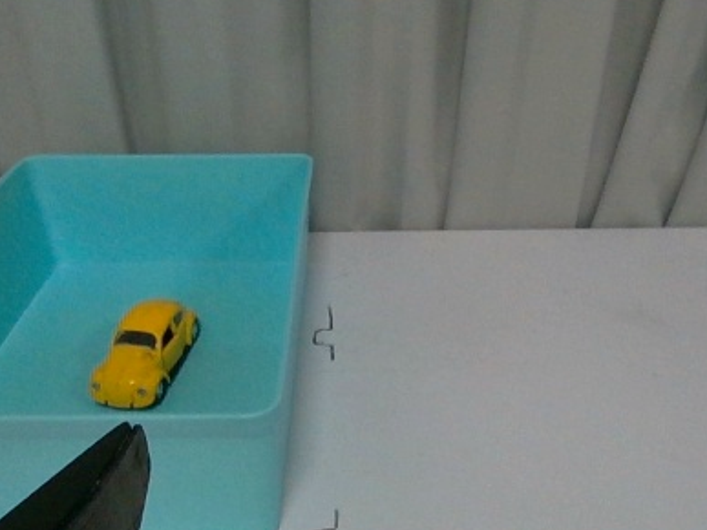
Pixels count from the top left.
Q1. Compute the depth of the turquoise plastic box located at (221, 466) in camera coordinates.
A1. About 0.340 meters from the camera.

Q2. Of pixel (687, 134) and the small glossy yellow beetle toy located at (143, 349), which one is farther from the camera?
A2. It's pixel (687, 134).

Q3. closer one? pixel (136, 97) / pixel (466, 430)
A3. Pixel (466, 430) is nearer.

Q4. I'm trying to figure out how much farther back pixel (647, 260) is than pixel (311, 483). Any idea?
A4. Around 0.241 meters deeper.

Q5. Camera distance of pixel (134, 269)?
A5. Pixel (134, 269) sits about 0.620 meters away.

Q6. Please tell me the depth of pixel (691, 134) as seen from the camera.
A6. Looks like 0.625 meters.

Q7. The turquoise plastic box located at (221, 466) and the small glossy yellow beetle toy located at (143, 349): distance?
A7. Somewhere around 0.143 meters.

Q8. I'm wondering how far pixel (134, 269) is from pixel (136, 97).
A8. Roughly 0.142 meters in a straight line.

